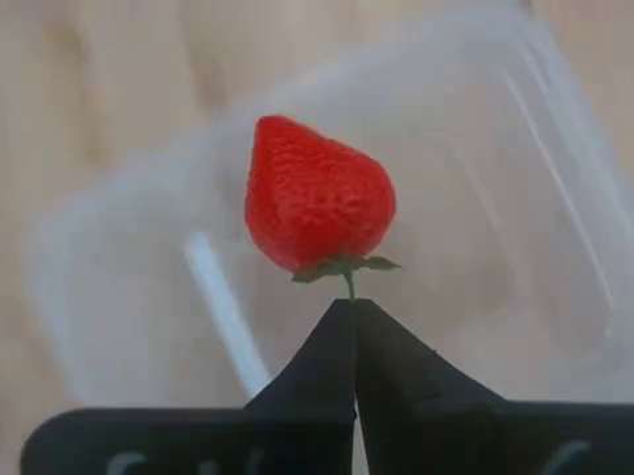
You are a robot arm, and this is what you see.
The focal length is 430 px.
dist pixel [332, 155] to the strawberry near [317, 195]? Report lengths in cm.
About 1.4 cm.
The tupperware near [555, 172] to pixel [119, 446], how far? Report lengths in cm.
Somewhere around 17.4 cm.
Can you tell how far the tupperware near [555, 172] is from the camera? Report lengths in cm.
The tupperware near [555, 172] sits about 16.4 cm away.
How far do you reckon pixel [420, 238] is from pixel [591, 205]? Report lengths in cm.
The distance is about 6.5 cm.
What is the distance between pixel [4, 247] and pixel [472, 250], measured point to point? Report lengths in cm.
It comes to 20.3 cm.
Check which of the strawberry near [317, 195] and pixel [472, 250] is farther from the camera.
Pixel [472, 250].
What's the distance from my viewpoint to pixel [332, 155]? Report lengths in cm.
Around 11.2 cm.
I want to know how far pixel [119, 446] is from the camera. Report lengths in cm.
The camera is 3.4 cm from pixel [119, 446].
